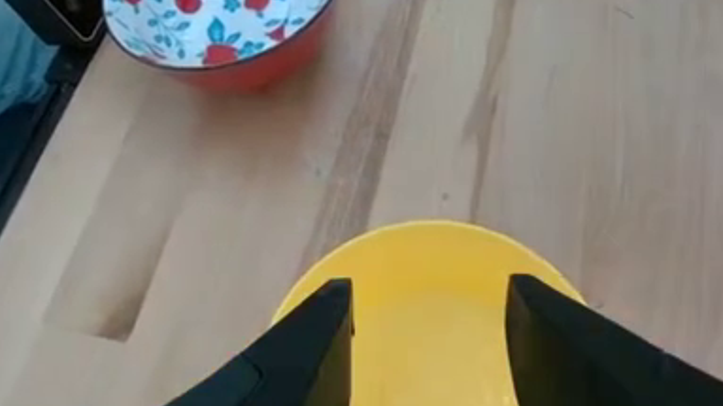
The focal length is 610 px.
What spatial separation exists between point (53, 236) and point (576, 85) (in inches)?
10.53

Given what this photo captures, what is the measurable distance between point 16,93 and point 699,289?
0.730 m

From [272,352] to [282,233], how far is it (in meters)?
0.210

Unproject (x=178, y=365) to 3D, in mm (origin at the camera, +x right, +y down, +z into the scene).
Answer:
(-79, 70, 264)

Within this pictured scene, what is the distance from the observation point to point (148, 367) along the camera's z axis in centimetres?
26.6

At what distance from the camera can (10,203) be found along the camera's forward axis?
0.317 metres

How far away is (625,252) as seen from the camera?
25.4cm

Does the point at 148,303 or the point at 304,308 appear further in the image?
the point at 148,303

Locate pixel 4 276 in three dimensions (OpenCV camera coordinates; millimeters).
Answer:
(-175, 36, 298)

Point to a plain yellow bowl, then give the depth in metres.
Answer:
(420,363), 0.242 metres

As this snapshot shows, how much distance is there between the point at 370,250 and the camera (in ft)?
0.745

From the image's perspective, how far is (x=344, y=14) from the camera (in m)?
0.336

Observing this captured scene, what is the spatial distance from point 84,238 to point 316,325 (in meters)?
0.253

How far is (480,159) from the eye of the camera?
283 mm

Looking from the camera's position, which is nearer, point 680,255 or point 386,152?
point 680,255

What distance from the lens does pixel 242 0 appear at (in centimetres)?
33.6

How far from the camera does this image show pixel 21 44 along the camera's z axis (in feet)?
2.250

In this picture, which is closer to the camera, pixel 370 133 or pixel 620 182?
pixel 620 182
